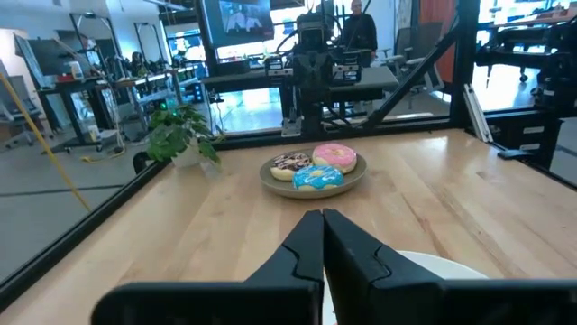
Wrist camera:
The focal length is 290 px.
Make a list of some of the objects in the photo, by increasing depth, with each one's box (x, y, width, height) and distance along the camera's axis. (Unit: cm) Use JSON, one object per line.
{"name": "white plate", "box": [323, 251, 165, 74], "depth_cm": 27.7}
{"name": "gray plate", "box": [260, 149, 107, 51], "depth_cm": 45.3}
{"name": "blue frosted donut", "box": [293, 166, 50, 24], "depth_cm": 46.0}
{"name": "pink frosted donut", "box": [313, 144, 44, 30], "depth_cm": 50.5}
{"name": "chocolate drizzled donut", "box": [272, 153, 40, 19], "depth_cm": 54.0}
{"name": "green potted plant", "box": [147, 104, 74, 63], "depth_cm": 60.2}
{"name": "computer monitor", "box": [201, 0, 73, 48], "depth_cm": 110.2}

